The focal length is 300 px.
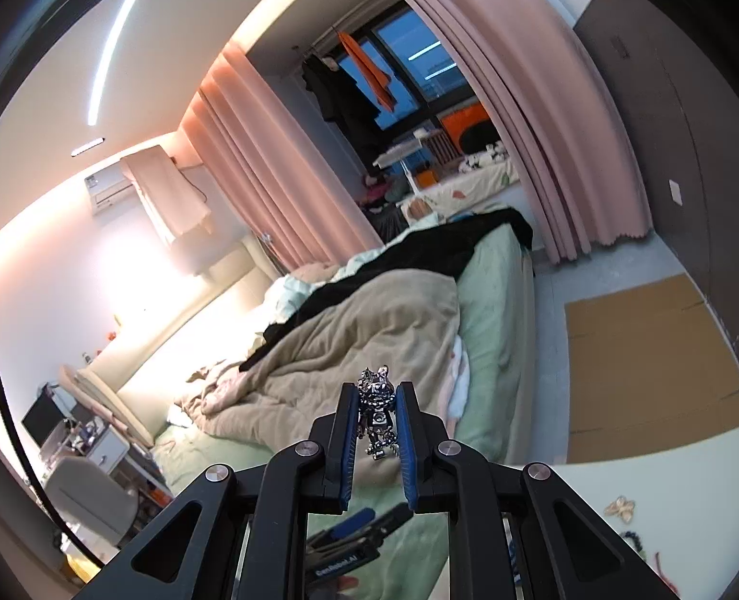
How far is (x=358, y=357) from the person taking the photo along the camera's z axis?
68.4 cm

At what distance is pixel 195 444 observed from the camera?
1.018 m

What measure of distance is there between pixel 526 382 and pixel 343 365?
0.504 metres

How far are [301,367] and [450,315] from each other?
453mm

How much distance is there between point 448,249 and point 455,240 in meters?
0.065

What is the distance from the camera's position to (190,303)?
6.127 feet

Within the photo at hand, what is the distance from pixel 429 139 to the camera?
6.729ft

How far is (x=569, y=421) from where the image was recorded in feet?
2.335

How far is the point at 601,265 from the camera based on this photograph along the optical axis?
1.169 metres

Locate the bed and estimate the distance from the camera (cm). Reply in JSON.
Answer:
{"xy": [490, 294], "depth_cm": 78.4}

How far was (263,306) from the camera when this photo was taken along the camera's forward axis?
64.00 inches

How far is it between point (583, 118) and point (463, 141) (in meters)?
0.826

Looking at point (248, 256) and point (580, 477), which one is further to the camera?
point (248, 256)

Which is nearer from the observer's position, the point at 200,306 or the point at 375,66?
the point at 375,66

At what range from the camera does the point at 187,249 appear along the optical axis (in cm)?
193.8

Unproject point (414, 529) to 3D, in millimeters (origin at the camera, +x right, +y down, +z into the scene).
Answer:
(64, 333, 330)

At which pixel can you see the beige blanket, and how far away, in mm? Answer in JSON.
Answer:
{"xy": [360, 341], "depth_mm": 743}

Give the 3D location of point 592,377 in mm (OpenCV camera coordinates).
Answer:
(764, 253, 772)

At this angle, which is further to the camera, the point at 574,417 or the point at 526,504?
the point at 574,417
